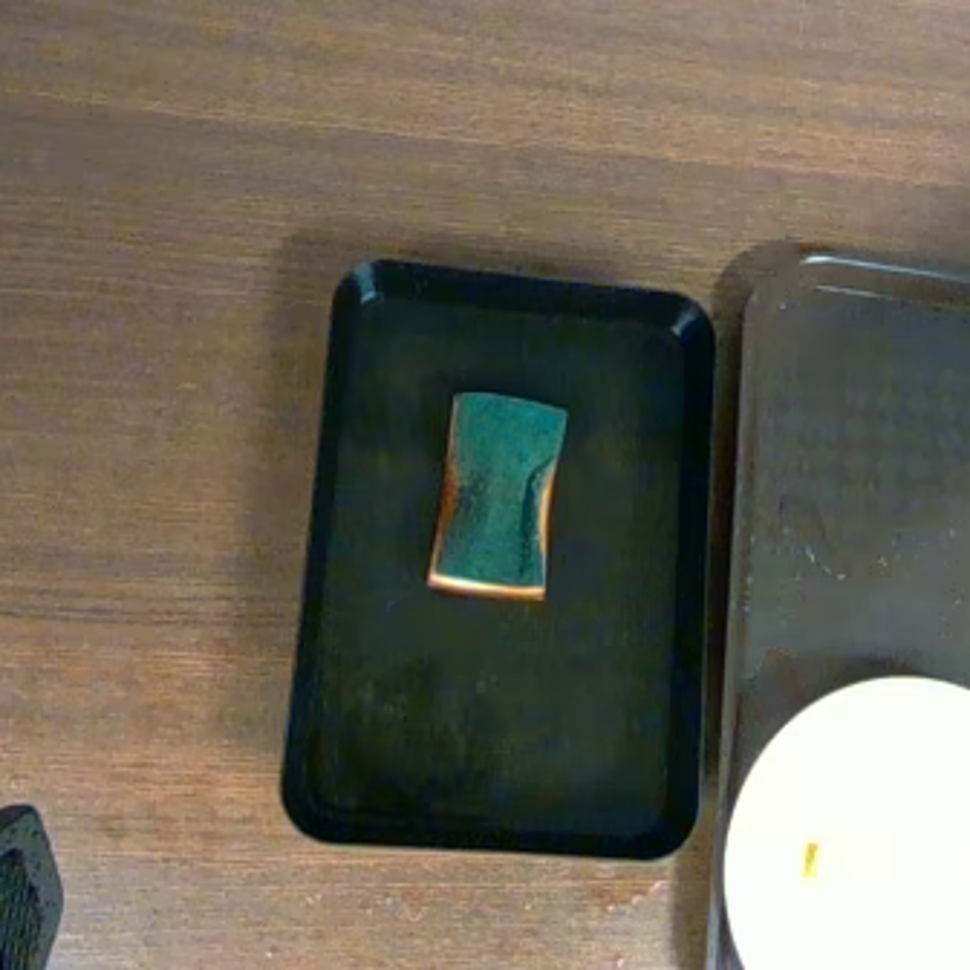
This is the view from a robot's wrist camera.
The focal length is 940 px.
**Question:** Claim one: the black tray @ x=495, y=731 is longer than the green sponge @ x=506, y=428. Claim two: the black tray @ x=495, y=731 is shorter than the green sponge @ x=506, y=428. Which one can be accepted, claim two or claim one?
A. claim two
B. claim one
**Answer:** B. claim one

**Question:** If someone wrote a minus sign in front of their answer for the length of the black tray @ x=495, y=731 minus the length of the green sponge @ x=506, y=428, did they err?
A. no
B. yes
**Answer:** B. yes

